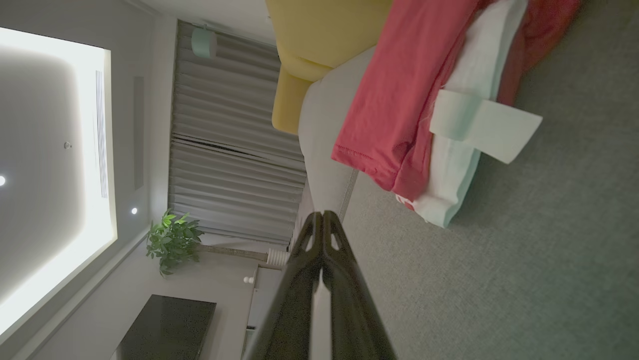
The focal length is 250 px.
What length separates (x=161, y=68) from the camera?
121.01 inches

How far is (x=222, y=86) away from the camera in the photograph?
129.42 inches

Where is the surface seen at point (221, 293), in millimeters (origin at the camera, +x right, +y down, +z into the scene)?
(-1225, 1158, 3038)

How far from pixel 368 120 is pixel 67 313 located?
345.4 cm

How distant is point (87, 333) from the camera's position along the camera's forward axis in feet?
7.29

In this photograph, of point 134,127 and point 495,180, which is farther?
point 134,127

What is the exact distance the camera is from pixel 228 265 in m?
3.51

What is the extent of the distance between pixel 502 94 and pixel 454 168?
48mm

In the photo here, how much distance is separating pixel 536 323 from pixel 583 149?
84mm

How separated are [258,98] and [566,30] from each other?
12.015ft

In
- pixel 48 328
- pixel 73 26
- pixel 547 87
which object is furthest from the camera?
pixel 48 328

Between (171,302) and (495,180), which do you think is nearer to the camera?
(495,180)

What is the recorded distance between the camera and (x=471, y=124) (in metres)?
0.14

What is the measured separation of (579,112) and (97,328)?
11.181 feet

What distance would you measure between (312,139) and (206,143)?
2.91m

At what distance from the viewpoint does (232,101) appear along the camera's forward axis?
3372 mm

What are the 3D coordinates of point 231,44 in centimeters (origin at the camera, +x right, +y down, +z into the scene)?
(-114.0, -200.2, 311.9)

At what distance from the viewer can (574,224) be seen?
0.11 m

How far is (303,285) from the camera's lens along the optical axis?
6.9cm

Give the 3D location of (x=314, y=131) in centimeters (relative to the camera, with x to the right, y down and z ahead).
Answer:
(-2.5, -32.3, 116.6)

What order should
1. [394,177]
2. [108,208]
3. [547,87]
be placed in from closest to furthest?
[547,87] < [394,177] < [108,208]

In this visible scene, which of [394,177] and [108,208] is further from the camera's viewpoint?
[108,208]

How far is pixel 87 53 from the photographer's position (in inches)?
83.16
